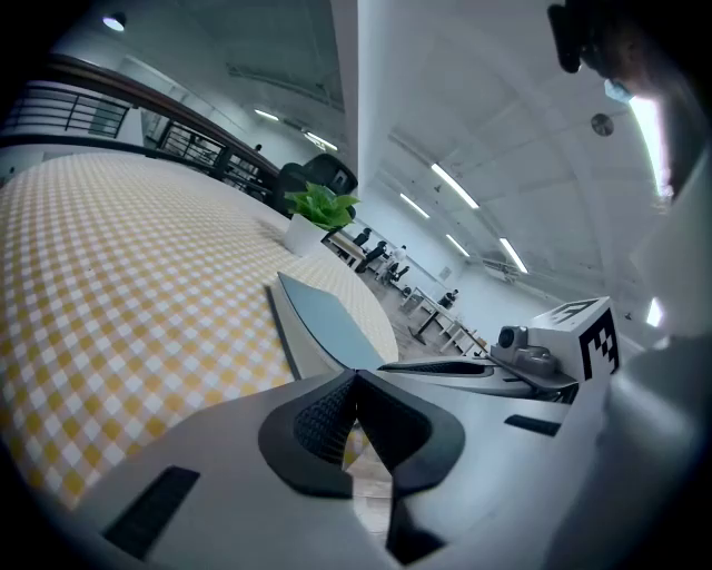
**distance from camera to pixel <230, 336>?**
0.4 feet

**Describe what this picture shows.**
A wide-angle view past a gripper's jaws shows a table with a yellow and white checked cloth, a book-like object and a potted plant, with people and desks in a large white room behind.

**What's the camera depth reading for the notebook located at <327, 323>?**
0.8 feet

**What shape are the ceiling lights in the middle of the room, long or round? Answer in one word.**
Long

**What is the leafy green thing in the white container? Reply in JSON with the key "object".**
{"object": "potted plant"}

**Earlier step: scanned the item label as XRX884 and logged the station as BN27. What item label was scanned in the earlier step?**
The label was XRX884.

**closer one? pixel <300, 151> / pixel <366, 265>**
Pixel <366, 265>

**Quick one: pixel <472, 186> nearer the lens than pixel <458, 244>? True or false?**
True

